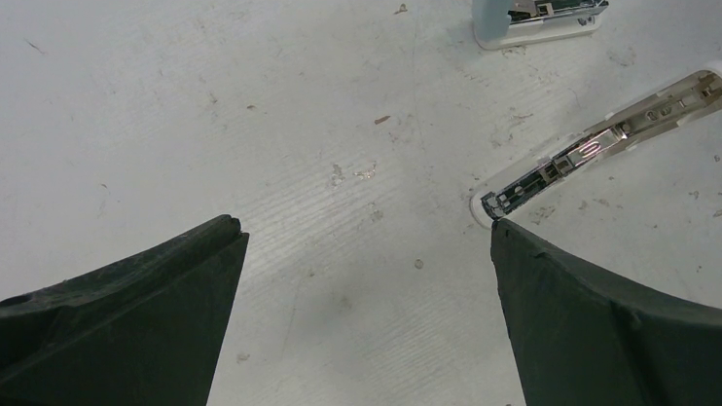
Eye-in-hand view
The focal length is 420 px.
Report the distance the stapler at column 503, row 26 lies ahead of the fingertips along the gripper's heading.
1) 0.334 meters
2) 0.187 meters
3) 0.104 meters
4) 0.058 meters
2)
Check: the stapler at column 503, row 26 lies to the left of the end effector?
1) No
2) Yes
1)
